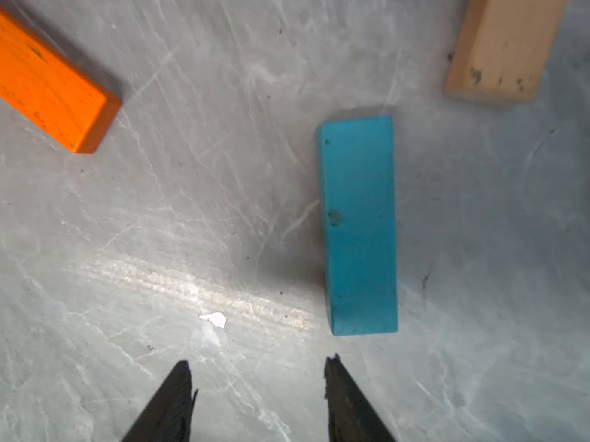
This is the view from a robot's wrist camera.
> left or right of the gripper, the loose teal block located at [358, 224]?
right
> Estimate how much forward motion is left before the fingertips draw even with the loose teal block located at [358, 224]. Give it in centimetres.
4.7 centimetres
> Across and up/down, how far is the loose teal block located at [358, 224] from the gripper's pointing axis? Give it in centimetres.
right: 4.2 centimetres / up: 2.8 centimetres
